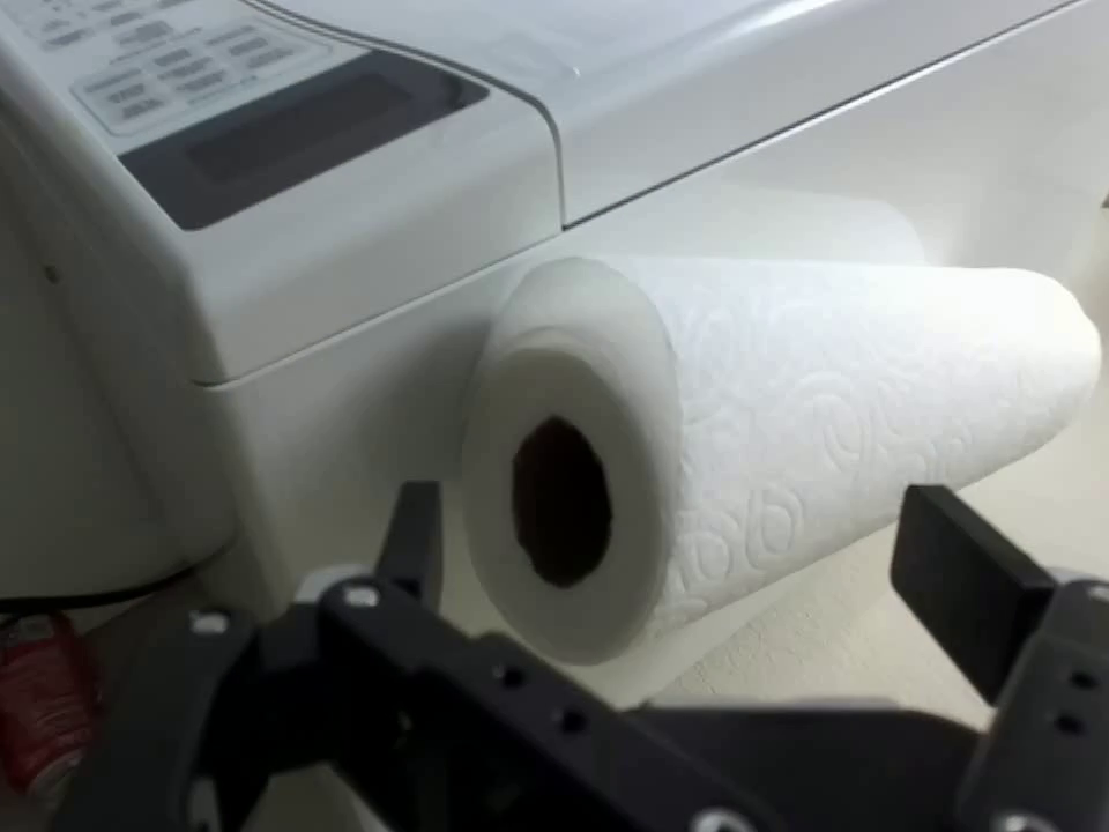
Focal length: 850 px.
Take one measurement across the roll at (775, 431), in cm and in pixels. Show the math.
Actual size ≈ 8.8 cm
Edge pixels: (694, 259), (832, 550)
Size in pixels = √((832 - 694)² + (550 - 259)²) = 322 px
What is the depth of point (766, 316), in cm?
21.6
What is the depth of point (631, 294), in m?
0.200
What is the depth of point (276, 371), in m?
0.197
